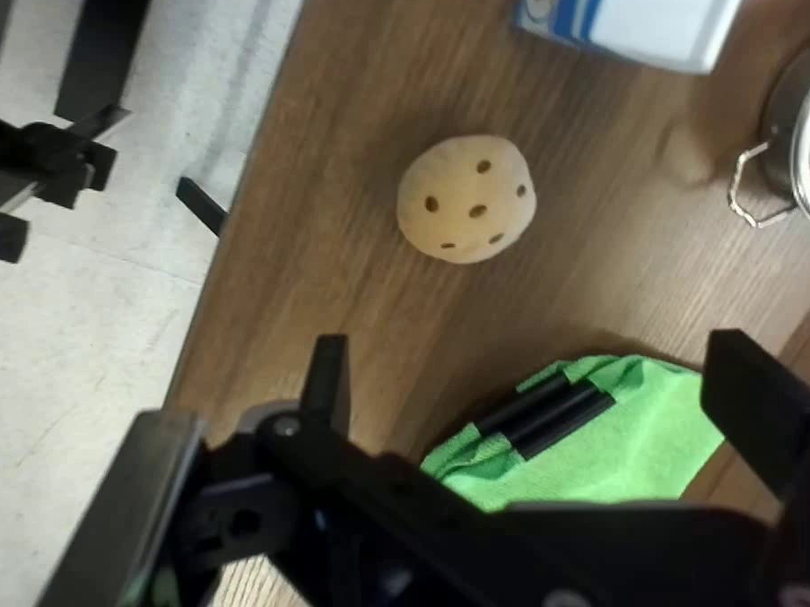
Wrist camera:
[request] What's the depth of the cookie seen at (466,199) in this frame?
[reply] 254 mm
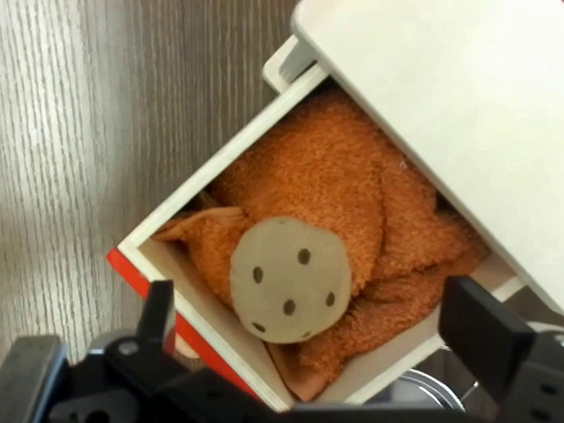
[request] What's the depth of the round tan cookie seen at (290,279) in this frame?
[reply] 200 mm
